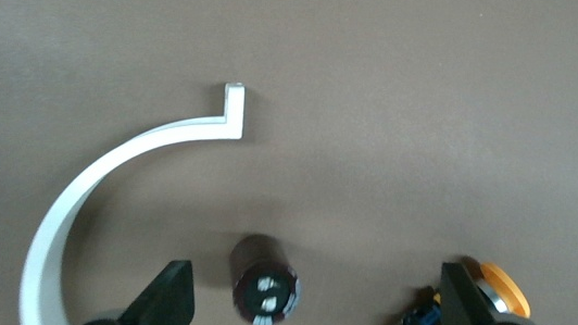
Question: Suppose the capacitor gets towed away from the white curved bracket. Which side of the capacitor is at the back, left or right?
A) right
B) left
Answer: B

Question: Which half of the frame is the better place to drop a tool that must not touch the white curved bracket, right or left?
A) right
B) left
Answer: A

